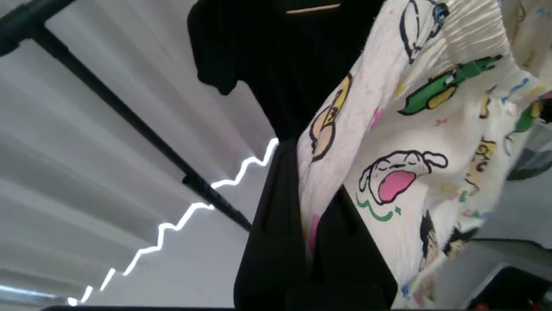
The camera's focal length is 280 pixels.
Estimate the real-world distance between the surface at <205, 231> and the surface at <68, 193>. Say it as you would aloud.
Answer:
sixty-two centimetres
Say the depth of the surface at <120, 269>. Say it as you would aloud.
Answer:
one hundred forty-nine centimetres
What's the difference between how far the surface at <205, 231> is and how far the surface at <189, 123> is from the camera? Say it as you would aloud.
Answer:
twenty-six centimetres
what depth is the surface at <98, 261> at
Say it as you would aloud.
Answer:
one hundred forty centimetres
closer to camera: the surface at <501, 286> or the surface at <219, 225>?
Answer:
the surface at <501, 286>
